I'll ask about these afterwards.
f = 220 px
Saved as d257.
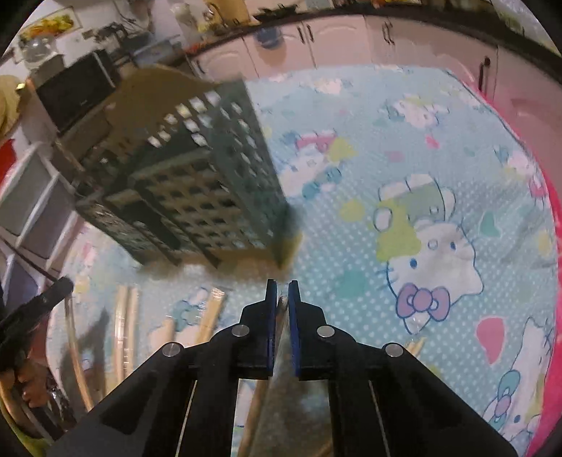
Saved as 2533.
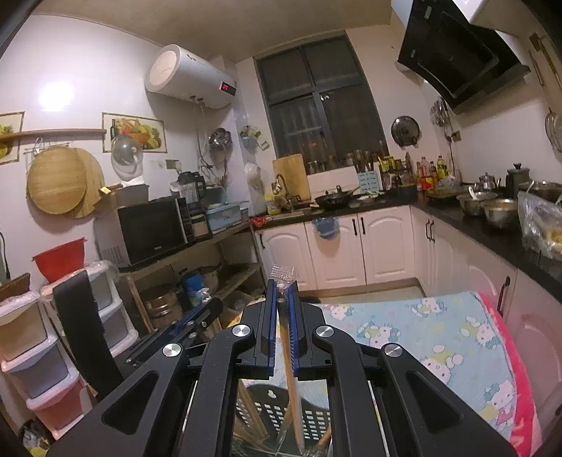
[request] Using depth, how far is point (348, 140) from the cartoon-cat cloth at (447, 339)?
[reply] 204.7cm
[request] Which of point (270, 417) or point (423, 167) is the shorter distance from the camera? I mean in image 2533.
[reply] point (270, 417)
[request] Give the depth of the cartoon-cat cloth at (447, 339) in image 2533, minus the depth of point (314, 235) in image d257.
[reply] 16.8cm
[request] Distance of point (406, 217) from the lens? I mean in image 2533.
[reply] 141.6cm
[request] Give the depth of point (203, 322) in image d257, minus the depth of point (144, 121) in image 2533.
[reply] -109.9cm
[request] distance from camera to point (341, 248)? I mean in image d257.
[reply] 16.6cm
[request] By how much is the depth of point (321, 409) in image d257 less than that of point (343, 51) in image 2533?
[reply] 170.6cm
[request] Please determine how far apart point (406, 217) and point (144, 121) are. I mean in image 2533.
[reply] 203.3cm
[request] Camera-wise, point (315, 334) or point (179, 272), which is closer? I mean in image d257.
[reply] point (315, 334)
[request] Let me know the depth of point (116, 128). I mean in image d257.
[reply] 15.2cm
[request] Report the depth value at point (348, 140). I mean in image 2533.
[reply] 203.0cm
